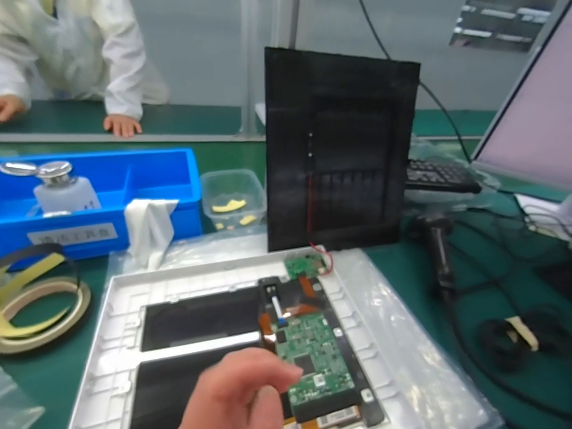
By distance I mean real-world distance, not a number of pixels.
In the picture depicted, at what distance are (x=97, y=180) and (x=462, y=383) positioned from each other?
626 millimetres

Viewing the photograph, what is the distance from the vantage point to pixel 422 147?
848mm

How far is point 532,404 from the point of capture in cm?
29.3

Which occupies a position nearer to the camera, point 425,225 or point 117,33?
point 425,225

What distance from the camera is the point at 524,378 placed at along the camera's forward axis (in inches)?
12.26

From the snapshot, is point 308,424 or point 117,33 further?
point 117,33

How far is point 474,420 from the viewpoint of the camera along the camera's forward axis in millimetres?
268

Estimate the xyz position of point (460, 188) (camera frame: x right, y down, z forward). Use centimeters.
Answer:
(36.8, -5.5, 54.4)

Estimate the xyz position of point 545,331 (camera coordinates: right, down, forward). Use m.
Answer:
(0.366, 0.165, 0.365)

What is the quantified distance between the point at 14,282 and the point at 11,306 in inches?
1.51

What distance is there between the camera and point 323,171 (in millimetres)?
406

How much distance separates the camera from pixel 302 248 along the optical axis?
43.1 cm

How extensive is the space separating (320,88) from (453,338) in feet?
1.291

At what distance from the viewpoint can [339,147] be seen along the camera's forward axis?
1.325 feet

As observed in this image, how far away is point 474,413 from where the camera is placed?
27.3cm

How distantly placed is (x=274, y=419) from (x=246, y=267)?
283 mm

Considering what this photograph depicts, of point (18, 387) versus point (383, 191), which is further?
point (383, 191)

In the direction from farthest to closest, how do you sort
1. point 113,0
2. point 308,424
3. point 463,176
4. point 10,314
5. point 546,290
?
point 113,0, point 463,176, point 546,290, point 10,314, point 308,424

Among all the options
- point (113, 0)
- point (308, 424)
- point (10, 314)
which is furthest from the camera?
point (113, 0)

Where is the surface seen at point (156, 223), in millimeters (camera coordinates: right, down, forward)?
(-194, 13, 389)

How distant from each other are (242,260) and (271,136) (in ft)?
0.634

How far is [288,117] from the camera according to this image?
0.364m

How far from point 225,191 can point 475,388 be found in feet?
1.685
